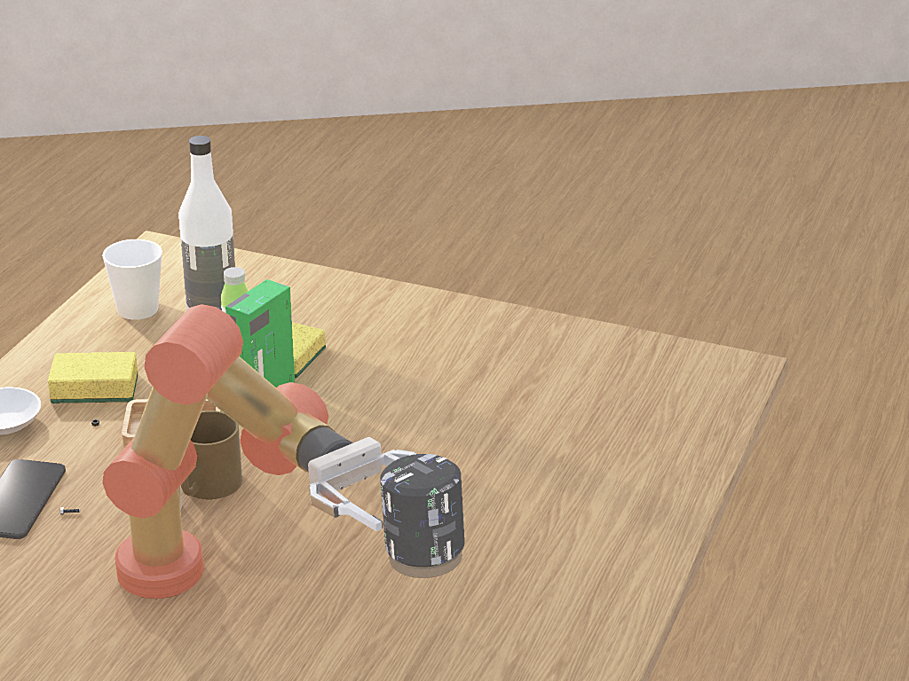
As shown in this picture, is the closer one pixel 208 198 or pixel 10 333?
pixel 208 198

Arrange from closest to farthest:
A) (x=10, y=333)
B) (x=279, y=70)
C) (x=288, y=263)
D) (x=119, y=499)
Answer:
(x=119, y=499)
(x=288, y=263)
(x=10, y=333)
(x=279, y=70)

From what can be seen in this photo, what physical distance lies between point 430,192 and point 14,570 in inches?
111.06

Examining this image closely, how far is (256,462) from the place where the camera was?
229.0cm

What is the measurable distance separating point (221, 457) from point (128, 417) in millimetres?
219

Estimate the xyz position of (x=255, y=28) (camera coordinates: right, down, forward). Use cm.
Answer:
(-55.4, -86.8, 523.6)

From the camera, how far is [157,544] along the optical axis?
224.4cm

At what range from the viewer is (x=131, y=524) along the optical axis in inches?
88.32

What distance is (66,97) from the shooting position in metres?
5.25

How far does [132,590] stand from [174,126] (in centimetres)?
324.6

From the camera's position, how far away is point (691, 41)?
215.08 inches

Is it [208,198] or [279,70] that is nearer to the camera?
[208,198]

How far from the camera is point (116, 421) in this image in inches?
101.88

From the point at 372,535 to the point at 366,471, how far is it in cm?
18.6

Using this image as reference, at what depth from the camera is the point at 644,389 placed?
2.66 metres

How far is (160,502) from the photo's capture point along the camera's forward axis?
7.163 ft

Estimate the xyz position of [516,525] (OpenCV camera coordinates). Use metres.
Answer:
(0.078, 0.235, 2.390)
